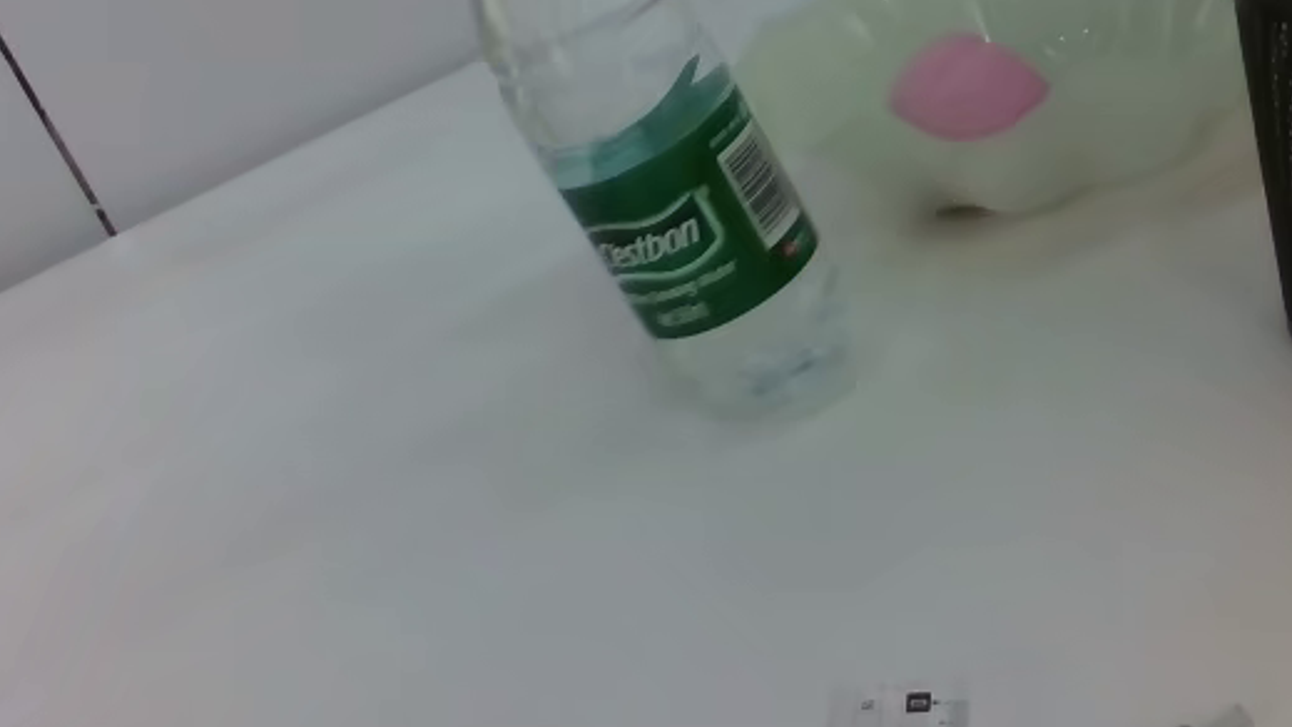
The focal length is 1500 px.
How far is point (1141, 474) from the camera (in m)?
0.374
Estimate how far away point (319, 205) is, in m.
0.777
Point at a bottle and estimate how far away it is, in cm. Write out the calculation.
Location: (623, 98)
Endpoints: (541, 164), (720, 55)
Size in pixels = sqrt((720 - 541)^2 + (164 - 55)^2) = 210 px
Physical size: about 5.7 cm
Distance from the camera = focal length * physical size / size in pixels = 1500 * 5.7 / 210 = 40.7 cm
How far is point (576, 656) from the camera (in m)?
0.380
